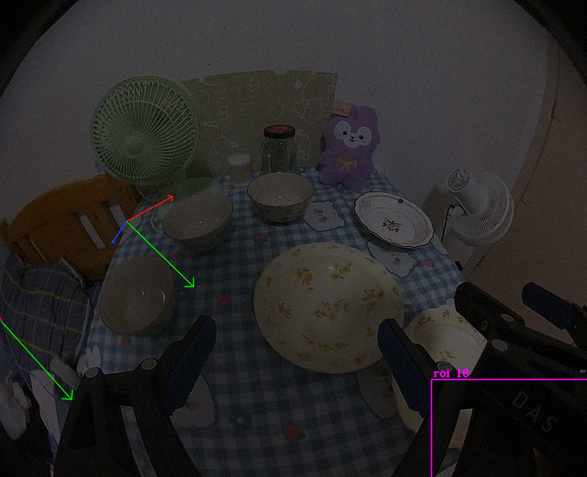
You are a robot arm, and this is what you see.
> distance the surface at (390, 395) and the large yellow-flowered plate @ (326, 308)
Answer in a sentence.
The straight-line distance between the surface at (390, 395) and the large yellow-flowered plate @ (326, 308) is 0.157 m.
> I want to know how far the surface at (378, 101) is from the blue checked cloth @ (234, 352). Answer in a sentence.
The segment joining the surface at (378, 101) and the blue checked cloth @ (234, 352) has a length of 0.658 m.
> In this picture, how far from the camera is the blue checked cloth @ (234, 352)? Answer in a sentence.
The camera is separated from the blue checked cloth @ (234, 352) by 0.273 m.
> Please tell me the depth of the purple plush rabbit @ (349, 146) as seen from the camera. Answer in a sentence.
The purple plush rabbit @ (349, 146) lies at roughly 0.473 m from the camera.
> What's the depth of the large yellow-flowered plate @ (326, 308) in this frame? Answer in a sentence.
The image puts the large yellow-flowered plate @ (326, 308) at a depth of 0.316 m.
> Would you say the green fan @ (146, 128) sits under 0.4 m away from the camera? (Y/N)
Y
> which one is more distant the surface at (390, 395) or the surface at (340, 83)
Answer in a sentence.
Looking at the surface at (390, 395) and the surface at (340, 83), the one further back is the surface at (340, 83).
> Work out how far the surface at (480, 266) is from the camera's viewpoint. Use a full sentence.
The camera's distance to the surface at (480, 266) comes out to 1.043 m.
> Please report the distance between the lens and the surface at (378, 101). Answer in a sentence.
The estimated depth of the surface at (378, 101) from the camera is 0.476 m.
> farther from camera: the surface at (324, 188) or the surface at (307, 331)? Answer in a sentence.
For the surface at (324, 188) versus the surface at (307, 331), the deeper object is the surface at (324, 188).
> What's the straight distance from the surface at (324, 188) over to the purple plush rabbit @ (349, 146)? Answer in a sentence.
A straight line from the surface at (324, 188) to the purple plush rabbit @ (349, 146) would be 0.123 m long.
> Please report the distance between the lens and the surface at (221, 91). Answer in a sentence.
The distance between the lens and the surface at (221, 91) is 0.402 m.
